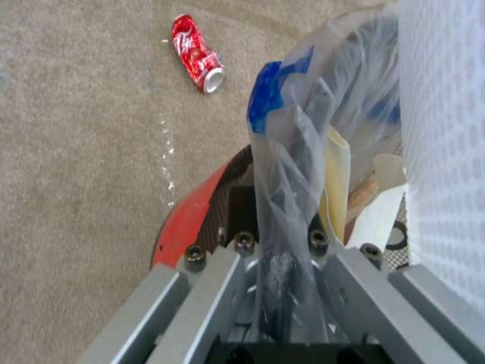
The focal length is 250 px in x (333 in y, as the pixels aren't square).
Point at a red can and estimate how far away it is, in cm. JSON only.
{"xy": [198, 52], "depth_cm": 52.5}
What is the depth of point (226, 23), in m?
0.636
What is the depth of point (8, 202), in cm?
35.9
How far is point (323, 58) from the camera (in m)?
0.127
